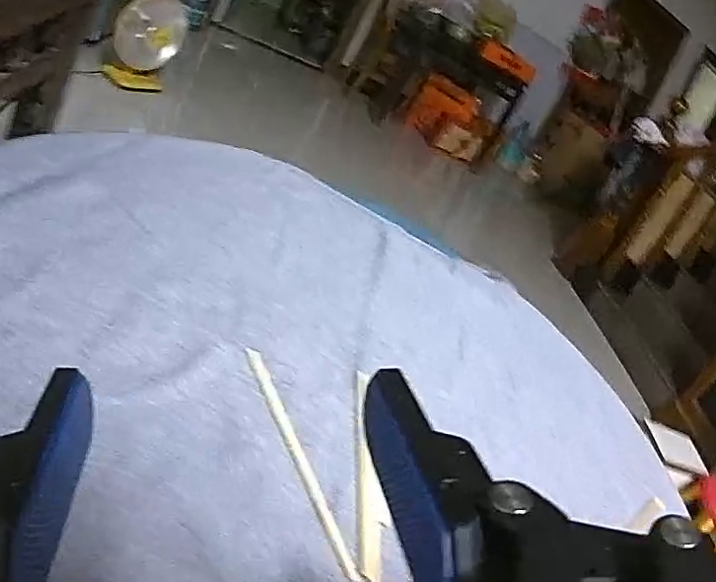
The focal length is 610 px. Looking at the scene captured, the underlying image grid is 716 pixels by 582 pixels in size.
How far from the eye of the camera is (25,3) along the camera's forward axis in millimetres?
508

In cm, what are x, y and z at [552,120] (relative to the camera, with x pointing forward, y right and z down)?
(504.3, 177.7, -143.4)

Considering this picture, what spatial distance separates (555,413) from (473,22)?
4.324 metres

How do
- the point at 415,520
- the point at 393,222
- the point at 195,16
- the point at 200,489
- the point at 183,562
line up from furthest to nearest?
the point at 195,16
the point at 393,222
the point at 200,489
the point at 183,562
the point at 415,520

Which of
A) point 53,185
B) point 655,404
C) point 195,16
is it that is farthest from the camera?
point 195,16

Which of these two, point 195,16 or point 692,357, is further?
point 195,16

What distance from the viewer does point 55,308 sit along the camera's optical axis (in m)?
0.391

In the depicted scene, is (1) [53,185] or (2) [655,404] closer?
(1) [53,185]

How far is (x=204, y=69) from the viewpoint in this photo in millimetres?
3207

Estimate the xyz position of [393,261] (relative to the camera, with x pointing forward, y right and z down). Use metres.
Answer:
(0.751, 0.044, -0.035)

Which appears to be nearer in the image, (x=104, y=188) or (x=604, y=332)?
(x=104, y=188)

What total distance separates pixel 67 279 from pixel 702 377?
102.40 inches

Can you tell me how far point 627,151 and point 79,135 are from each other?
3203mm

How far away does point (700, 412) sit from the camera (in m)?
2.257

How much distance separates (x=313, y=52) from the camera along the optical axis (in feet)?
15.624

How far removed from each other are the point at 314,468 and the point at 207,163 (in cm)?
43.8

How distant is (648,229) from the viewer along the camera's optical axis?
3.246m

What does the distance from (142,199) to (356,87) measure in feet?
13.673

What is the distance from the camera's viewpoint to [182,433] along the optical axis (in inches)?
14.63

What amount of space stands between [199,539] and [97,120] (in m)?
2.100

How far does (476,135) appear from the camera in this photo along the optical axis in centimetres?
438.7

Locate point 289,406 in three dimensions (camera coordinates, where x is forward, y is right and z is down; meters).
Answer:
(0.447, -0.049, 0.087)

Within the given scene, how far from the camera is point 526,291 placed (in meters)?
2.927
